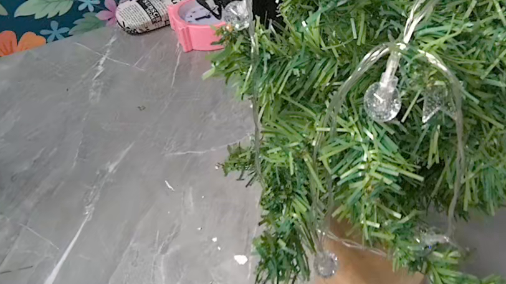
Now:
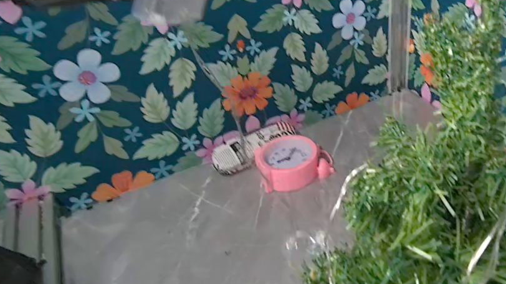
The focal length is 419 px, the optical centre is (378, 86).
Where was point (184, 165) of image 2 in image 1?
[83, 28]
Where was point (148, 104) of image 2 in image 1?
out of view
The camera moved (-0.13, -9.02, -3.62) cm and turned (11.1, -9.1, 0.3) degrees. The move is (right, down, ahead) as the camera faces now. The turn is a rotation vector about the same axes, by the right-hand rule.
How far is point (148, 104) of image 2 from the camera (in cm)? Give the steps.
Same point in image 1: out of view, so can't triangulate
Depth ≈ 76.6 cm
